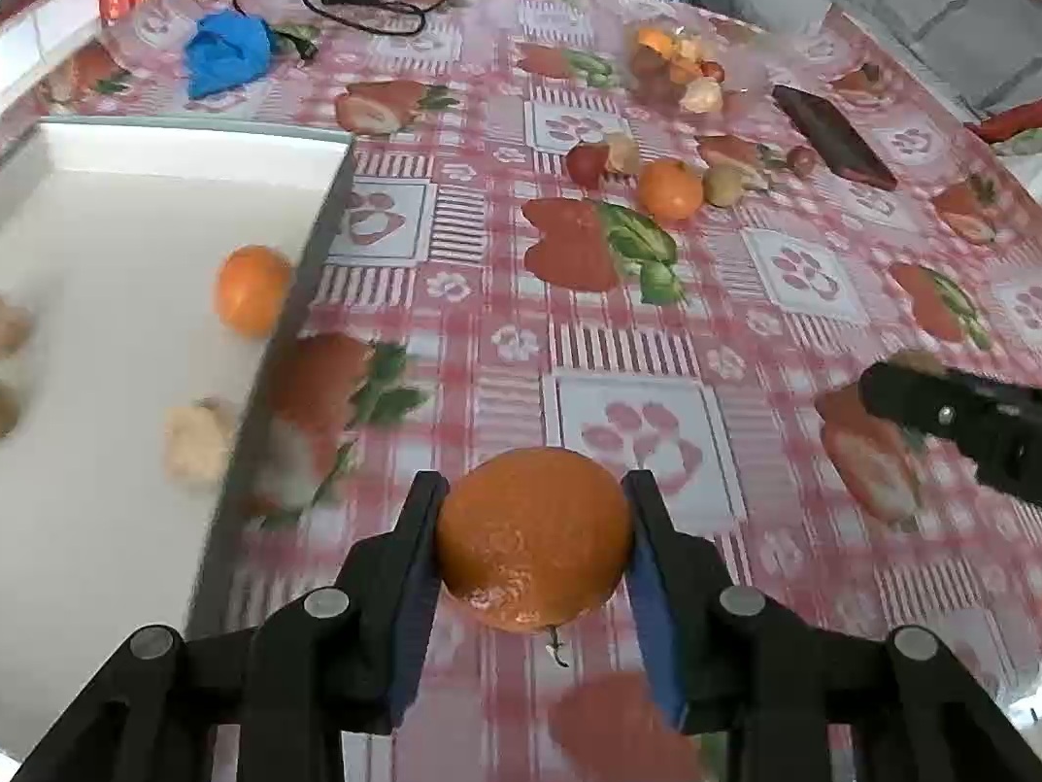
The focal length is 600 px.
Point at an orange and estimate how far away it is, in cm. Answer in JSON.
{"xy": [537, 525], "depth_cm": 9.2}
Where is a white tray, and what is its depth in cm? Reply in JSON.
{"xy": [41, 516], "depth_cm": 14.7}
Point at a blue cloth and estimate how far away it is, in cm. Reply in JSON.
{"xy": [230, 47], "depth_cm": 37.7}
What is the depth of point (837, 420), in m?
0.252
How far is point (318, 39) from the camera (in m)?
0.429
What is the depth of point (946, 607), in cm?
19.1
